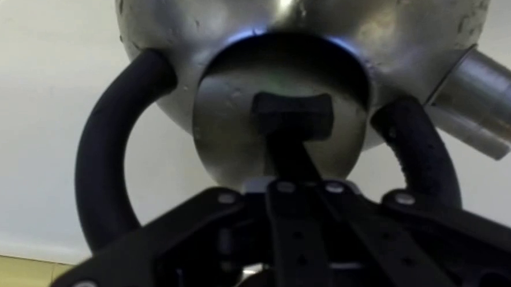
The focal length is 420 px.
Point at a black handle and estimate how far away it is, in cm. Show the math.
Position in the image: (402, 123)
Endpoints: (402, 167), (444, 145)
Size in the image = sqrt((444 - 402)^2 + (167 - 145)^2) = 47 px
True size ≈ 1.6 cm
Depth = focal length * true size / size in the image = 420 * 1.6 / 47 = 14.3 cm
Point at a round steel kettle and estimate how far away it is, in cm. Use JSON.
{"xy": [288, 6], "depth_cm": 14.1}
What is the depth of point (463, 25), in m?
0.153
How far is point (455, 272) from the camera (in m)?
0.107
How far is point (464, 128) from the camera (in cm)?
16.9
